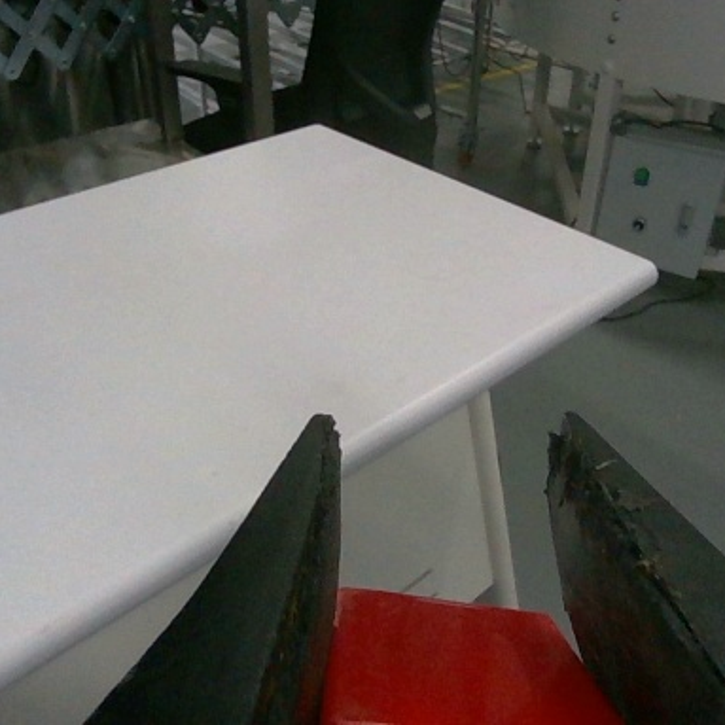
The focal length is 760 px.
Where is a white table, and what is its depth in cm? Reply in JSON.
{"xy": [133, 307], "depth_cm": 61.5}
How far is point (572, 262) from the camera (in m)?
0.672
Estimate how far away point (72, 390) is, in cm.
52.1
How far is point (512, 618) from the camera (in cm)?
8.8
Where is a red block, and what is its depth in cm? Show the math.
Location: (455, 657)
Endpoints: (332, 656), (578, 656)
Apparent size = 578 - 332 = 246 px
Real size: about 2.5 cm
Depth = focal length * real size / apparent size = 760 * 2.5 / 246 = 7.7 cm
